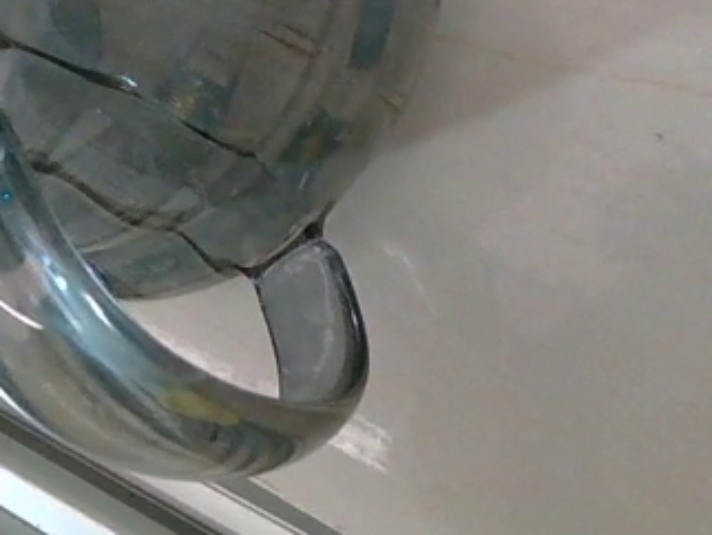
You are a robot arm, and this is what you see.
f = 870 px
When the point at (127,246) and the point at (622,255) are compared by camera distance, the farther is the point at (622,255).
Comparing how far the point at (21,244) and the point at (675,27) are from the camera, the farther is the point at (675,27).
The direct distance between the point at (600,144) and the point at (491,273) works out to 2.6 centimeters.
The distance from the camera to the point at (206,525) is 16.7 centimeters.
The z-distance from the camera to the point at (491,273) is 14.5 centimeters.
